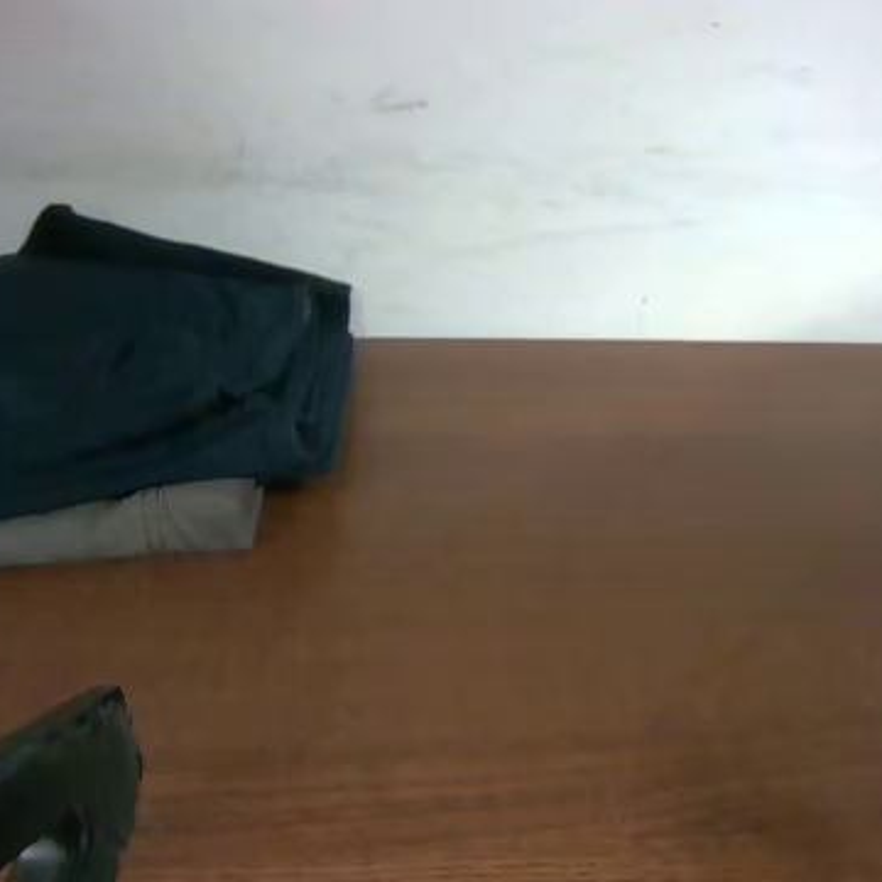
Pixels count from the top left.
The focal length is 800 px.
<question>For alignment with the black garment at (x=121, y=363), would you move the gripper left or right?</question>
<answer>Left.</answer>
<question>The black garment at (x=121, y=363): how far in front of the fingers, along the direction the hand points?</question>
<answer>About 13.5 inches.</answer>
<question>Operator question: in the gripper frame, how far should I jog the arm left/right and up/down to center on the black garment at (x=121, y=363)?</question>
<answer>Left: 8.9 inches and down: 3.2 inches.</answer>
